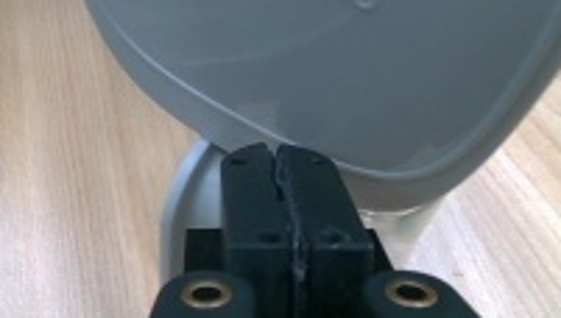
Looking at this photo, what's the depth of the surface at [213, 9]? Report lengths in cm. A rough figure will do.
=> 11 centimeters.
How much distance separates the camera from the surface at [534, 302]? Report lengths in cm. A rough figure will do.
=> 21 centimeters.
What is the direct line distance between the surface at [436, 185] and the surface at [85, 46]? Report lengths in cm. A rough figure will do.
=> 20 centimeters.
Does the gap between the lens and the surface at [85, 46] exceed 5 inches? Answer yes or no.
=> Yes.
